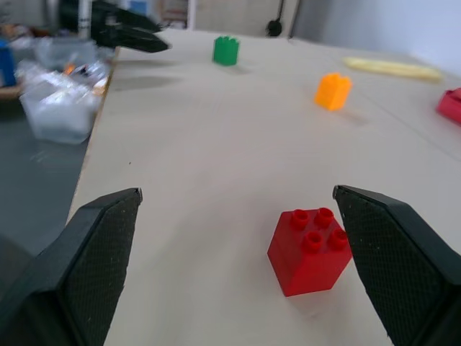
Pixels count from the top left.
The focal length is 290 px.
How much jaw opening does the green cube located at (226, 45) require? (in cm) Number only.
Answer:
4.0
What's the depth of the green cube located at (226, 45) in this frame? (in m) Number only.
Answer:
0.467
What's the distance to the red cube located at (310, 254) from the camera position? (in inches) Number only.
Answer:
5.6
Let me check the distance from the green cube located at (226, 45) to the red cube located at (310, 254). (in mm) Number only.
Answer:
413
